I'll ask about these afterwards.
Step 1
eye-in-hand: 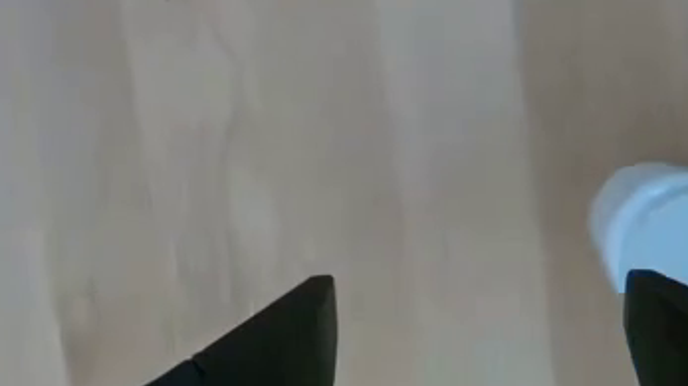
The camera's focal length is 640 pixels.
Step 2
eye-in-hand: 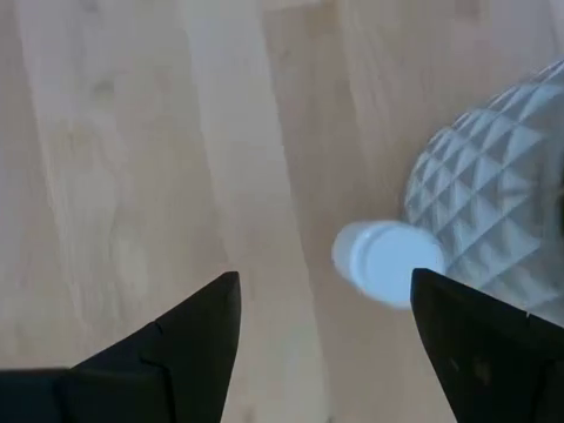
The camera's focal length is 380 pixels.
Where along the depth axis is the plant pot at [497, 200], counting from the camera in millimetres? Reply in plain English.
The depth is 137 mm.

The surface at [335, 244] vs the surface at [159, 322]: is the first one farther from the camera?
yes

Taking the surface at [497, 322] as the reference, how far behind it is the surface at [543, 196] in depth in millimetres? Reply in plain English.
48 mm behind.

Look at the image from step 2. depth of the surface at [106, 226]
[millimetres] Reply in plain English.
228 mm or so.

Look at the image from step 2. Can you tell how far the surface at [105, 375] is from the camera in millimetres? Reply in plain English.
Depth: 44 mm.

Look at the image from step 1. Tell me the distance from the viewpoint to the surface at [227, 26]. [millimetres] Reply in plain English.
I'd estimate 238 mm.

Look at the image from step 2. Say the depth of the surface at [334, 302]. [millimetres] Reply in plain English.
Roughly 237 mm from the viewpoint.

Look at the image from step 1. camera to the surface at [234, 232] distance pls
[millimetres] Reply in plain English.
Approximately 246 mm.

